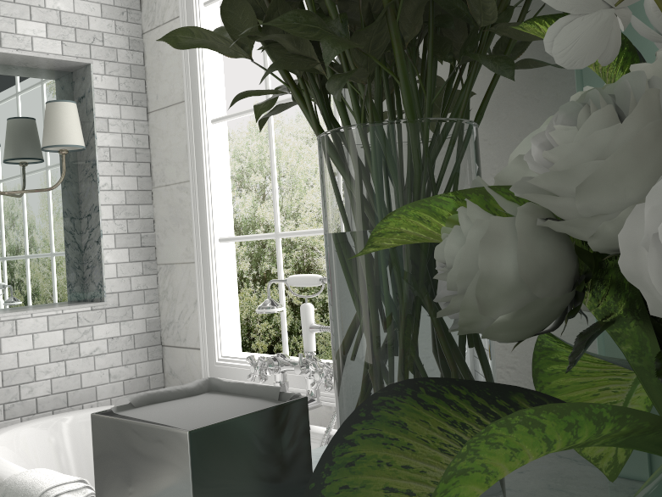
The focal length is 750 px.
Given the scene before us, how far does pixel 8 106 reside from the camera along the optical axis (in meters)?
3.32

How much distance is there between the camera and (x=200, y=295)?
334cm

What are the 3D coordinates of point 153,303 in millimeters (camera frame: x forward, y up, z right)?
(3589, -259, -841)

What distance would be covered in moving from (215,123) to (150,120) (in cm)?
49

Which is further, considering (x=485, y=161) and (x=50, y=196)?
(x=50, y=196)

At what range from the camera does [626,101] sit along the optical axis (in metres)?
0.35

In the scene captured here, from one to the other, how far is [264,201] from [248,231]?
61cm

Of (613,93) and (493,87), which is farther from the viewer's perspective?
(493,87)

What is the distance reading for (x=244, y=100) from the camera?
11262mm

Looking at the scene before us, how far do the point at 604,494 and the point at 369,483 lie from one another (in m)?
0.35

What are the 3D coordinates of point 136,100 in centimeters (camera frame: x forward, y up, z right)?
(356, 70, -92)

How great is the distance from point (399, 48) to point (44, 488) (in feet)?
5.88

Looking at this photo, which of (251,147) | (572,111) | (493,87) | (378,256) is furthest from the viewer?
(251,147)

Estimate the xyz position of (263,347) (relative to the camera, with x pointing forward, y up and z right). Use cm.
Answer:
(1125, -146, -101)

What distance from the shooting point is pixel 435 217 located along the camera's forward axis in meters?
0.42

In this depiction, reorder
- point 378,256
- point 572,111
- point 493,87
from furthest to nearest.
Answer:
point 493,87
point 378,256
point 572,111

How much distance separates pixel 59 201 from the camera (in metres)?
3.47

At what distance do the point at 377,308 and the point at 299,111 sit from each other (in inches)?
395

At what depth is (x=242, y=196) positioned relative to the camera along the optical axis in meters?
11.4

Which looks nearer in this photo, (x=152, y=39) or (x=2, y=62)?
(x=2, y=62)

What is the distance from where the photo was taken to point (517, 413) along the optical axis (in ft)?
0.93

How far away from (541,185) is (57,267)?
3396mm

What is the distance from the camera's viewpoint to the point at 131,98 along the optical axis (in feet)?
11.6
